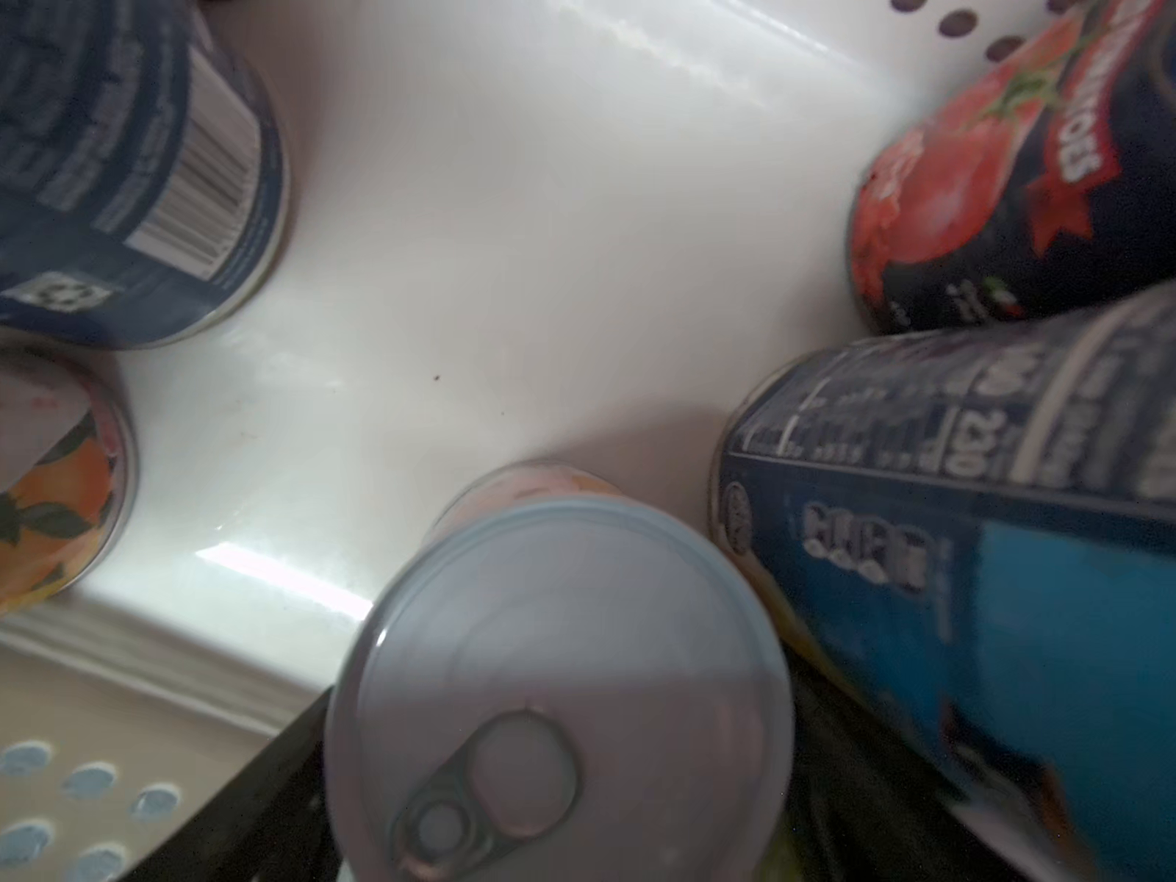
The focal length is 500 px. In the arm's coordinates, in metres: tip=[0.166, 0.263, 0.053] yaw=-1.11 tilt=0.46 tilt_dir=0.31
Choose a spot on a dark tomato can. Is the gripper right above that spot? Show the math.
Dark tomato can: pixel (1088, 178)
Spot straight below the gripper: (554, 619)
Offset right in the picture ≈ 0.088 m
Offset up in the picture ≈ 0.091 m
Picture right, in the arm's axes = (cos(yaw), sin(yaw)) = (cos(-1.11), sin(-1.11)) = (0.445, -0.896)
Picture up, in the arm's axes = (-sin(yaw), cos(yaw)) = (0.896, 0.445)
Move = offset right * picture right + offset up * picture up = 0.088 * (0.445, -0.896) + 0.091 * (0.896, 0.445) = (0.121, -0.038) m
New position = tip + move = (0.166, 0.263) + (0.121, -0.038) = (0.287, 0.225) m
Length of the move = sqrt(0.121^2 + (-0.038)^2) = 0.127 m
Lined up (within 0.02 m)? 0.127 >= 0.02, so no
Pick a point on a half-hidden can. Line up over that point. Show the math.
Half-hidden can: pixel (79, 167)
Spot straight below the gripper: (554, 619)
Offset right in the picture ≈ -0.076 m
Offset up in the picture ≈ 0.088 m
Picture right, in the arm's axes = (cos(yaw), sin(yaw)) = (cos(-1.11), sin(-1.11)) = (0.445, -0.896)
Picture up, in the arm's axes = (-sin(yaw), cos(yaw)) = (0.896, 0.445)
Move = offset right * picture right + offset up * picture up = -0.076 * (0.445, -0.896) + 0.088 * (0.896, 0.445) = (0.045, 0.107) m
New position = tip + move = (0.166, 0.263) + (0.045, 0.107) = (0.211, 0.370) m
Length of the move = sqrt(0.045^2 + 0.107^2) = 0.116 m
Lined up already (within 0.02 m)? 0.116 >= 0.02, so no
